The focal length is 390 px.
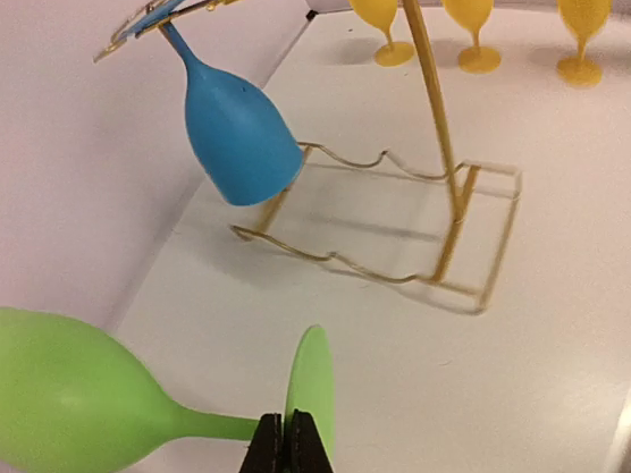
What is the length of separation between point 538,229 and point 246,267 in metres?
0.378

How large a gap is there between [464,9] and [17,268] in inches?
29.21

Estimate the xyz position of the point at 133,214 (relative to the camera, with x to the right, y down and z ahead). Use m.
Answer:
(-0.309, -0.036, 0.606)

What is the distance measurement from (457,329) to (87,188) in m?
0.551

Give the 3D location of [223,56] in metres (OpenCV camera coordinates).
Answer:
(-0.177, -0.353, 0.683)

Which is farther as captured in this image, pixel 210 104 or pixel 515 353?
pixel 515 353

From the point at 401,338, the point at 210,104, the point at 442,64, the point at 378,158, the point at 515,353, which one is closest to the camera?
the point at 210,104

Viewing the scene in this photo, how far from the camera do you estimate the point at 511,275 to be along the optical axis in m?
0.379

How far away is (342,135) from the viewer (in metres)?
0.581

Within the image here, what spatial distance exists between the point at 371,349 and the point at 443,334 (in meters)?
0.079

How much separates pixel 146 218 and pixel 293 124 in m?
0.304

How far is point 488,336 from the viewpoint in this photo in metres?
0.359

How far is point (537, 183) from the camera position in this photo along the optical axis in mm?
412

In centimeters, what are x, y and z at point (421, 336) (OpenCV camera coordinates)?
(11.3, 10.5, 38.9)

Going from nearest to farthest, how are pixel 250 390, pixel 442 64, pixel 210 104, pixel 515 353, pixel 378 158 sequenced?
pixel 210 104 → pixel 515 353 → pixel 250 390 → pixel 378 158 → pixel 442 64

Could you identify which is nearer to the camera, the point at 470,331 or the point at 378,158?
the point at 470,331

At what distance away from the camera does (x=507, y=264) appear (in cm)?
38.5

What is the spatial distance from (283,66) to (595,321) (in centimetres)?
71.5

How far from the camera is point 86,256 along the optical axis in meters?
0.547

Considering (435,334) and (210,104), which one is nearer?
(210,104)

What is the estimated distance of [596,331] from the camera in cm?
31.0

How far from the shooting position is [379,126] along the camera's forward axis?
0.560 m

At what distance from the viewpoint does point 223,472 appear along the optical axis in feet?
1.283
